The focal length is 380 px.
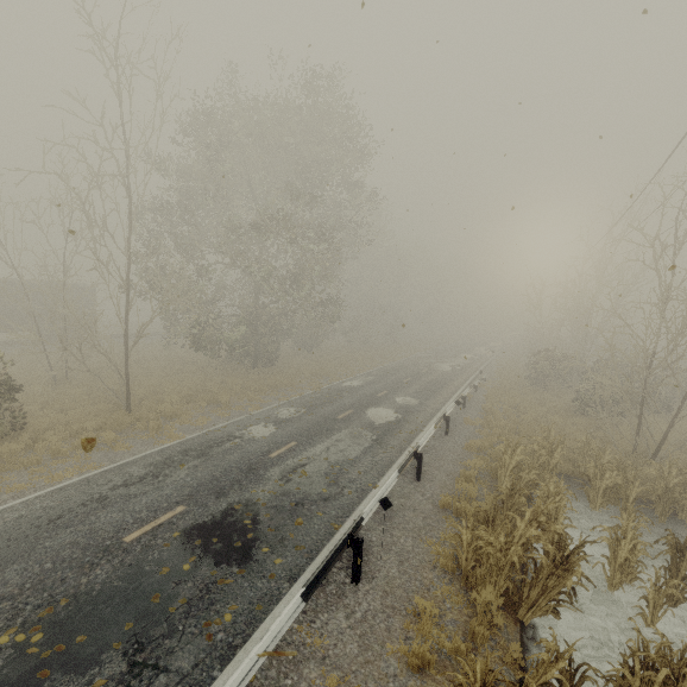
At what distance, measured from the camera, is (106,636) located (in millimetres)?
5566

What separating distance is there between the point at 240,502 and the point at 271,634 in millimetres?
4636

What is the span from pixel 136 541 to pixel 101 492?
2.64m

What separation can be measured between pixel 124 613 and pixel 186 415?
11.2 metres

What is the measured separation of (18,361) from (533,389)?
33.7 meters

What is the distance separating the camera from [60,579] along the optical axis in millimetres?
6534

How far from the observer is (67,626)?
5649 mm

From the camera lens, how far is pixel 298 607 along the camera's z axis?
5.81 m

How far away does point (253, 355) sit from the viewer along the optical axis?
87.2ft

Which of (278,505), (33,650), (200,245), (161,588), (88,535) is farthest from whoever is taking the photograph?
(200,245)

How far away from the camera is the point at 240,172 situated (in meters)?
23.7

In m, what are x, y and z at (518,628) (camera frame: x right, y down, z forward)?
(3.17, 5.16, 6.88)

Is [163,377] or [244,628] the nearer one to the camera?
[244,628]

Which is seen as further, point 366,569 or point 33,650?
point 366,569

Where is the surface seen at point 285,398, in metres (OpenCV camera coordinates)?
(-3.07, 2.97, 20.13)

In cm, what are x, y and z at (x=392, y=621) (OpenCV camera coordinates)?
(86, 483, 657)

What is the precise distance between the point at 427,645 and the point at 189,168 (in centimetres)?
2358

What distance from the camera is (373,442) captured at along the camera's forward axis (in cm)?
1434

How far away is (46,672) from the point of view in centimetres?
496

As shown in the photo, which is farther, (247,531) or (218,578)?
(247,531)

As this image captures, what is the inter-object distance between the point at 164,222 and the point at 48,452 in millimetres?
14114

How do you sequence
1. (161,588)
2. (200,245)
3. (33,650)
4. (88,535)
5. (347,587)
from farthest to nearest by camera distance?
(200,245), (88,535), (347,587), (161,588), (33,650)

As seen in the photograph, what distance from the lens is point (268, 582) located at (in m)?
6.97
